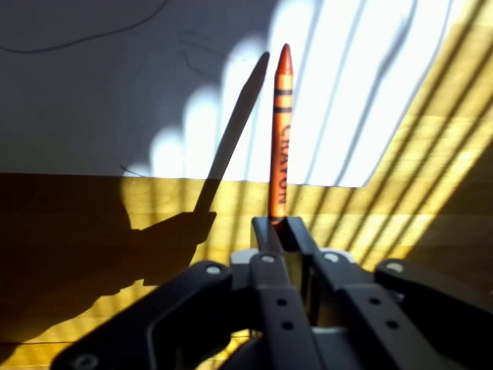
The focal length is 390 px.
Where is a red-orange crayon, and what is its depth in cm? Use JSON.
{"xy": [284, 72], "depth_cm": 14.4}
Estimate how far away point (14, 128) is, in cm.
16.9
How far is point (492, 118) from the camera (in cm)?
18.3
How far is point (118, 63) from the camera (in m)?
0.151
